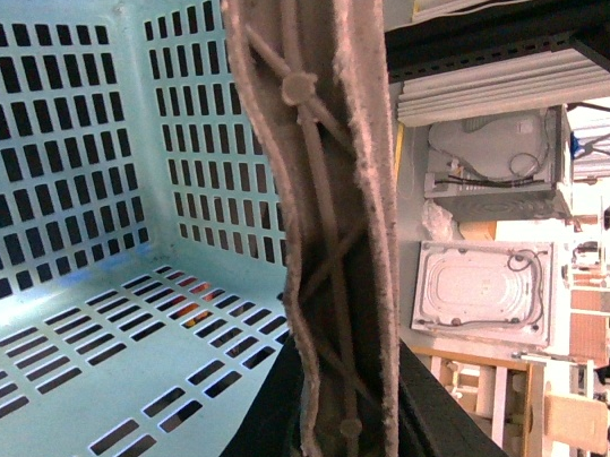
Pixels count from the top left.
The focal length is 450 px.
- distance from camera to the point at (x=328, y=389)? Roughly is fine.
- I'd say 7 cm.
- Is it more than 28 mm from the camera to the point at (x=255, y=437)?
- yep
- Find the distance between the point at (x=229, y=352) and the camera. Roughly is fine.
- The point at (x=229, y=352) sits about 27 cm away.
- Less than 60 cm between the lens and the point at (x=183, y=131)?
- yep
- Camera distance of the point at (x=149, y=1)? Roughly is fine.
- Close to 31 cm.
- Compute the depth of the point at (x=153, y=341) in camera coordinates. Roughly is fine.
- The camera is 29 cm from the point at (x=153, y=341).
